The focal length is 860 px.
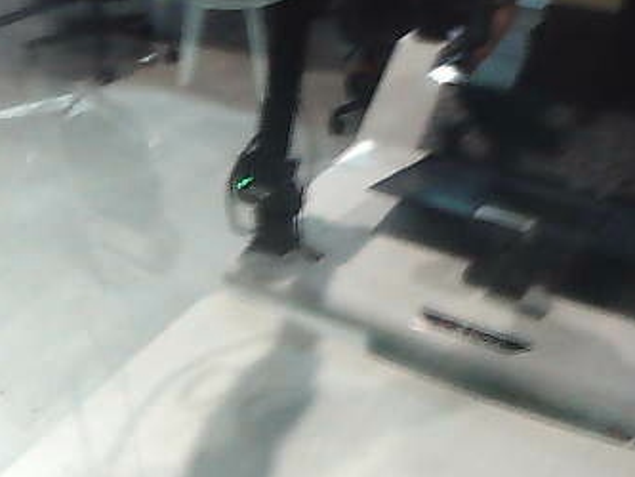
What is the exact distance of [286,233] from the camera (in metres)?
1.200

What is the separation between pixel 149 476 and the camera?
914 millimetres

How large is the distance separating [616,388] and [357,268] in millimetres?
367

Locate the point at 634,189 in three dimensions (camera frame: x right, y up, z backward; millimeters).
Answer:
(479, 74, -1306)

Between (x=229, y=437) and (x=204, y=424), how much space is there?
35mm

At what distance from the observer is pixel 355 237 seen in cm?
125.0

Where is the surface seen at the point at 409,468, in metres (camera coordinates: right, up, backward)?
(0.097, -0.242, -0.931)

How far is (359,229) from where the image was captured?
1.264 m

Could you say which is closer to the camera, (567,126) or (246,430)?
(246,430)

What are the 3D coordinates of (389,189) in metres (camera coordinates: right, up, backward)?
(0.110, 0.074, -1.312)

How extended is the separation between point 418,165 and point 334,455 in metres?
0.583

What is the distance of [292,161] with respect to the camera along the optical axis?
1149mm

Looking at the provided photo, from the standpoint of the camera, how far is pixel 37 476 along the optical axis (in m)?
0.912

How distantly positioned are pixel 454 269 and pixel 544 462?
317mm

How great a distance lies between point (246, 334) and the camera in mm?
1112

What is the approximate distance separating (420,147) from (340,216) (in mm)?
239

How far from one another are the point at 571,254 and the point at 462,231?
0.152 m

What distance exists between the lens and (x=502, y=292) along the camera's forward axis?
114.3cm

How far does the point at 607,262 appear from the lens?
3.762 feet

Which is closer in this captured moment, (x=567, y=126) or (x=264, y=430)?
(x=264, y=430)
